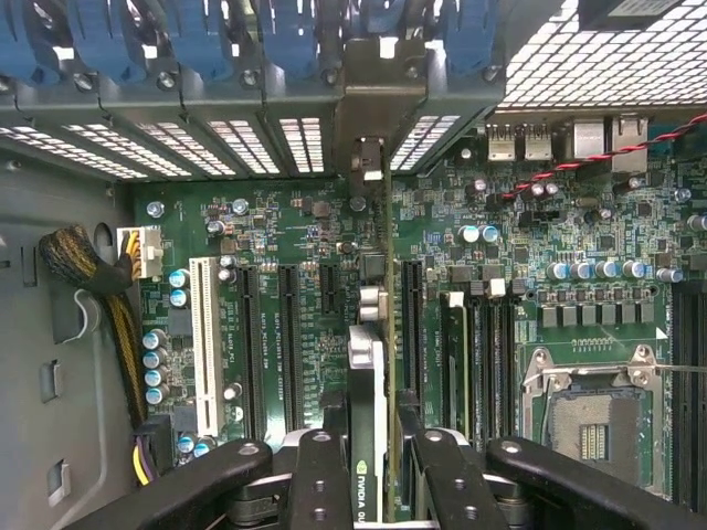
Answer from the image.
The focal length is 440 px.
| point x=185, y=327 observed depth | 21 centimeters. |
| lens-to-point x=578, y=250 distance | 23 centimeters. |
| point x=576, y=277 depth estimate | 22 centimeters. |
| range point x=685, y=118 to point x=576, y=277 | 9 centimeters. |
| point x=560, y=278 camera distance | 22 centimeters. |
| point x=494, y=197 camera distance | 22 centimeters. |
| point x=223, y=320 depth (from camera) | 22 centimeters. |
